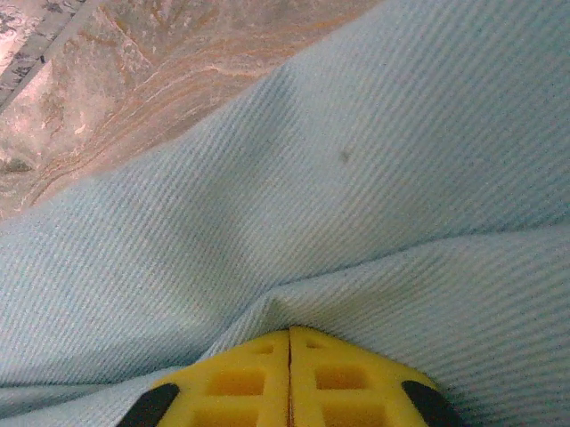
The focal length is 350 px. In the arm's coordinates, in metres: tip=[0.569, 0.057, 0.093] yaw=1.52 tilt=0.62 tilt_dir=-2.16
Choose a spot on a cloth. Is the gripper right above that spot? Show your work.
Cloth: at (442, 100)
Spot straight below the gripper: (372, 273)
Offset right in the picture: about 0.036 m
Offset up in the picture: about 0.059 m
Picture right, in the arm's axes = (cos(yaw), sin(yaw)) = (cos(1.52), sin(1.52)) = (0.051, 0.999)
Picture up, in the arm's axes = (-sin(yaw), cos(yaw)) = (-0.999, 0.051)
Move = offset right * picture right + offset up * picture up = 0.036 * (0.051, 0.999) + 0.059 * (-0.999, 0.051) = (-0.057, 0.039) m
Goal = tip + move = (0.569, 0.057) + (-0.057, 0.039) = (0.512, 0.096) m
Length of the move = sqrt((-0.057)^2 + 0.039^2) = 0.069 m
Lined up (within 0.02 m)? 0.069 >= 0.02, so no
